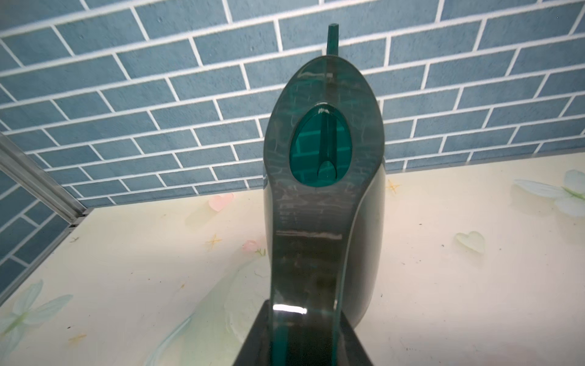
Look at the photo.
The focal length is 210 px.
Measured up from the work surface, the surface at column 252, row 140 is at 0.090 meters.
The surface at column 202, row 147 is 0.091 meters above the work surface.
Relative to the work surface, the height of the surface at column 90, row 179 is 0.058 meters.
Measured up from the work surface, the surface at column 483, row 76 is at 0.146 meters.
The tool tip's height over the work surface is 0.175 meters.
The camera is 0.275 meters above the work surface.
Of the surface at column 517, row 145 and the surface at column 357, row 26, the surface at column 357, row 26 is higher.
